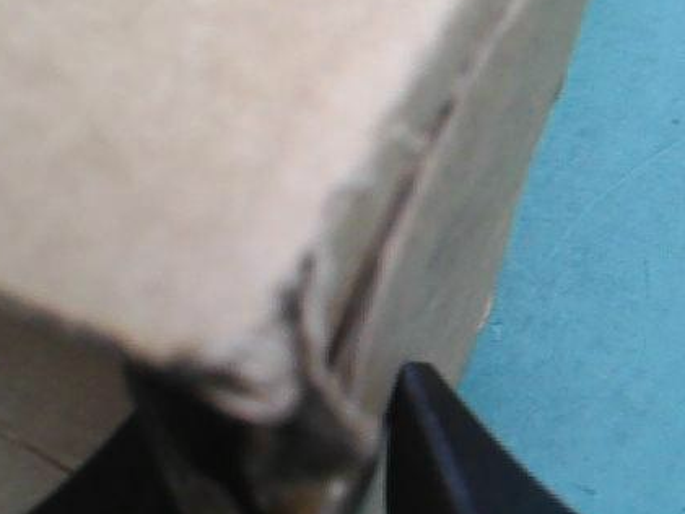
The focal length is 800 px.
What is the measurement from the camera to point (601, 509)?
22.4 centimetres

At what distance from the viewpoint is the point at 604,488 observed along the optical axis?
0.742 ft

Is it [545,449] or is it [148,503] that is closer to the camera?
[148,503]

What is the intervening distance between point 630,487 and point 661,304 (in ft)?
0.17

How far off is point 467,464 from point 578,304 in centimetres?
16.3

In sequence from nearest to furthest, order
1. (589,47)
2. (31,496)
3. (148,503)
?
(148,503) < (31,496) < (589,47)

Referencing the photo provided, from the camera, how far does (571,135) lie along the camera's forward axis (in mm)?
266

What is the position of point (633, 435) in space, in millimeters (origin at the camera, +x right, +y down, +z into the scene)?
(79, 48, 231)

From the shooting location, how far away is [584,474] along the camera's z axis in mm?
228

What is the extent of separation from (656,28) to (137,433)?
0.25m

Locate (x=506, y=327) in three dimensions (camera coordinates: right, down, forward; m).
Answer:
(0.048, 0.021, 0.243)

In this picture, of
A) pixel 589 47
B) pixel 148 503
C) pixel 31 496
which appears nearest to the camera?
pixel 148 503

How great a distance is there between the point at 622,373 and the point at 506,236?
5.0 centimetres

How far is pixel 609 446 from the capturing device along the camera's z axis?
230 mm

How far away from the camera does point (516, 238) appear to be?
9.99 inches

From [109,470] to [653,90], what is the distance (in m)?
0.24

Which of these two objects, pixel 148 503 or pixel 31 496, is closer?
pixel 148 503

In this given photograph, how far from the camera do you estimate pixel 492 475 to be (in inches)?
3.55

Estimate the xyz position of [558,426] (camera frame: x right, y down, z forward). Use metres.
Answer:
(0.060, 0.047, 0.232)

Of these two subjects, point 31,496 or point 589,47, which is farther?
point 589,47

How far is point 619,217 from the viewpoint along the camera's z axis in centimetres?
25.5

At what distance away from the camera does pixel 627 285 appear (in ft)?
0.81

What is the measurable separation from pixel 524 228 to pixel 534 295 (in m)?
0.02
